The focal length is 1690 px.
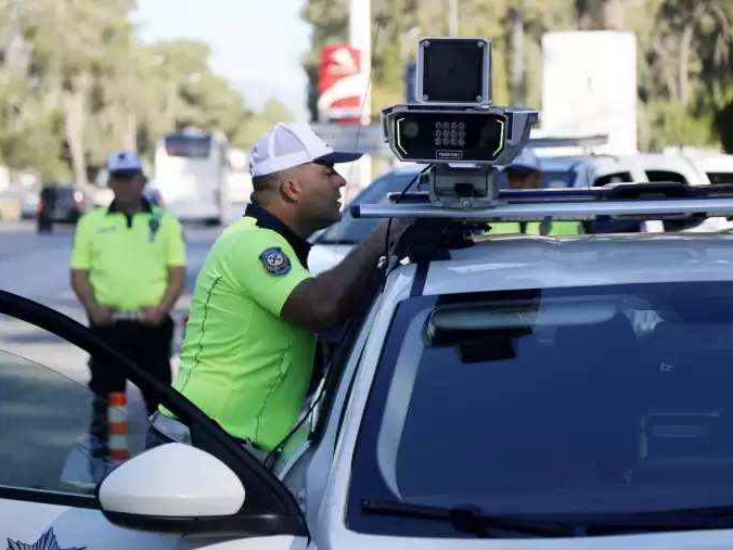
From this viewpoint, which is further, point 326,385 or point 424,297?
point 326,385

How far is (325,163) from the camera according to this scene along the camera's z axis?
15.4ft

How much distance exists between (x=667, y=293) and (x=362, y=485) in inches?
32.8

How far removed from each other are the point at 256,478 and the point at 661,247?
3.72ft

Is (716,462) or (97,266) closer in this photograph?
(716,462)

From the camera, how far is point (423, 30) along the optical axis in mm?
58428

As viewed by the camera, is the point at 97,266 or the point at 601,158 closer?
the point at 97,266

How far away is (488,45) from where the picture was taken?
152 inches

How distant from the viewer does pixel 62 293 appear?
1054 inches

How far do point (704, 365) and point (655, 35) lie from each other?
59.9 m

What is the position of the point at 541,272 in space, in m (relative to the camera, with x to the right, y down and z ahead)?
(0.37, 0.00, 3.58)

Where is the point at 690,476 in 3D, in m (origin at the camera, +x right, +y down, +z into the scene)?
(0.61, 0.38, 3.20)

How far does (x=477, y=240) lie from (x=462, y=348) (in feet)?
2.24

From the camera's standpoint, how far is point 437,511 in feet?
9.98

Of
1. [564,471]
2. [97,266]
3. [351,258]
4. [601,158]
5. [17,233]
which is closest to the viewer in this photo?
[564,471]

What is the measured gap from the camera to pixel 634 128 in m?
22.5

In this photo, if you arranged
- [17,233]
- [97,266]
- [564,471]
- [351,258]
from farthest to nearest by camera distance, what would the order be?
[17,233], [97,266], [351,258], [564,471]

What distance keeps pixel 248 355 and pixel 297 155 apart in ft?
2.05

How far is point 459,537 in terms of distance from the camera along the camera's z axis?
2.93m

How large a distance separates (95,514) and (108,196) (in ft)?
225

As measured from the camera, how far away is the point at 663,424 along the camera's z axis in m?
3.38

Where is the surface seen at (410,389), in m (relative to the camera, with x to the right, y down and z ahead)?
(0.09, 0.23, 3.40)

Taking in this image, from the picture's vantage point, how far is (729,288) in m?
3.52
